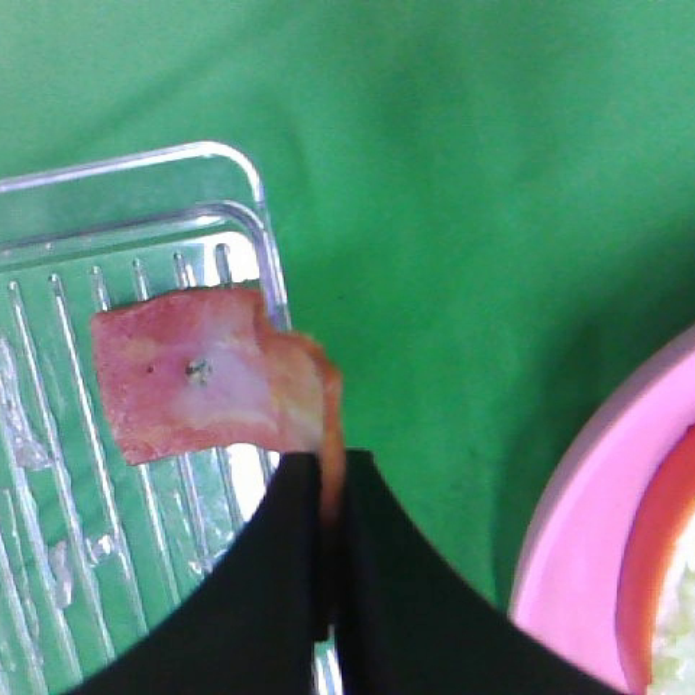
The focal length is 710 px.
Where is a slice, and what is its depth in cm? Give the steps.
Pixel: (199, 372)
Edges: (204, 448), (247, 288)
Apparent span = √((247 - 204)² + (448 - 288)²) = 166 px
Physical span ≈ 4.4 cm
Depth = focal length × physical span / apparent span = 710 × 4.4 / 166 = 18.8 cm
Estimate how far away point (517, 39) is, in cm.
17.4
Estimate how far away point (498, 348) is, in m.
0.187
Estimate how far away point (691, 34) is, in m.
0.174
